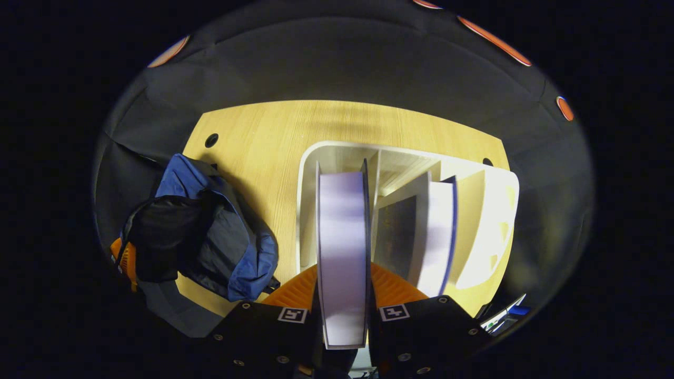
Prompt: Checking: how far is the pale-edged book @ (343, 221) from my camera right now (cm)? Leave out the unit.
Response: 12.3

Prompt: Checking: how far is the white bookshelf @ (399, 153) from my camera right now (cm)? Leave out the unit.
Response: 19.4

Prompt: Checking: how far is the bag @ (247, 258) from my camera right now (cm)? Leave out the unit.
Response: 31.1

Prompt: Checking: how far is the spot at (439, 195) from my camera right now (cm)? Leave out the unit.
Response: 13.1

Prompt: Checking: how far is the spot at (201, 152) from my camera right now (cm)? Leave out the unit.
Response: 40.4

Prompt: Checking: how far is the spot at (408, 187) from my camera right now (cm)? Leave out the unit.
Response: 17.4

